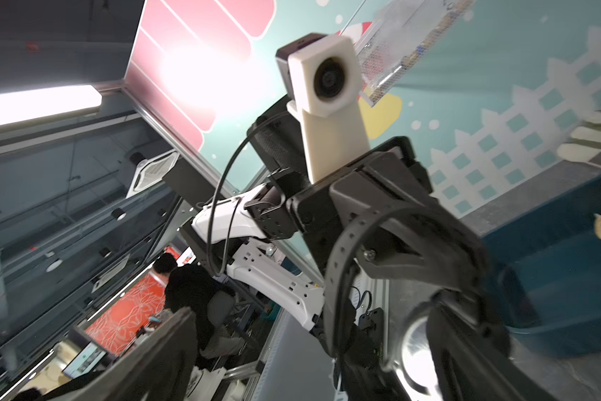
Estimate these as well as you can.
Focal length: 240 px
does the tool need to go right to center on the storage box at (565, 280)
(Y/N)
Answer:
Y
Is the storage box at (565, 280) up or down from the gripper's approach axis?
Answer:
It's down.
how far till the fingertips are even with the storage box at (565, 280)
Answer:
177 mm from the fingertips.
